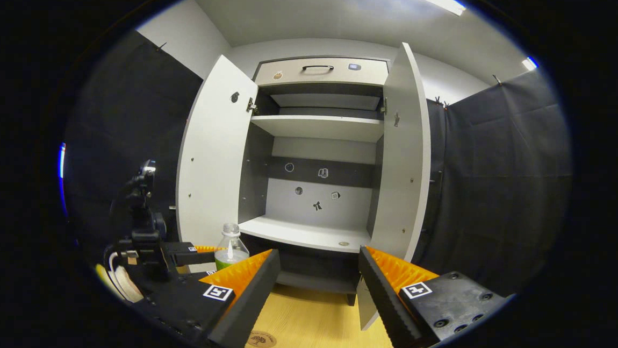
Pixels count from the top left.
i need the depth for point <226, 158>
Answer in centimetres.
~47.7 cm

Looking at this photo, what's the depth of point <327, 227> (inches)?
~25.8 in

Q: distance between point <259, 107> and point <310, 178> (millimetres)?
~398 mm

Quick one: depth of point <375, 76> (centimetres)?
~47.2 cm

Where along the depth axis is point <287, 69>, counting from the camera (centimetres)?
~54.1 cm

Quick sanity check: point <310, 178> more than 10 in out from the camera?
Yes

